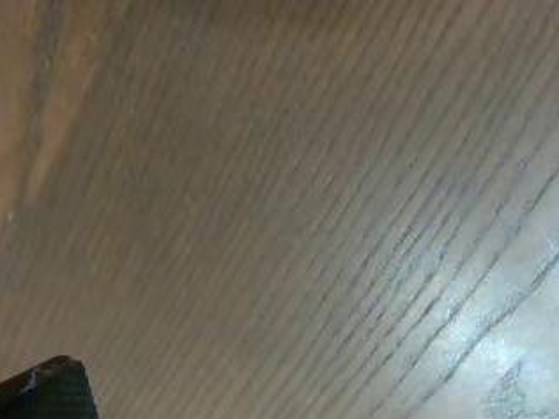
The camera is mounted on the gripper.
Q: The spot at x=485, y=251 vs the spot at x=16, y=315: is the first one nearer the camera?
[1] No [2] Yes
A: [2]
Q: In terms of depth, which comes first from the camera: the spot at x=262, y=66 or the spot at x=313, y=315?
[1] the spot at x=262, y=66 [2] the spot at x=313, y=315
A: [1]
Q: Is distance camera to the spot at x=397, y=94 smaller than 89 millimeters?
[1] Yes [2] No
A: [2]
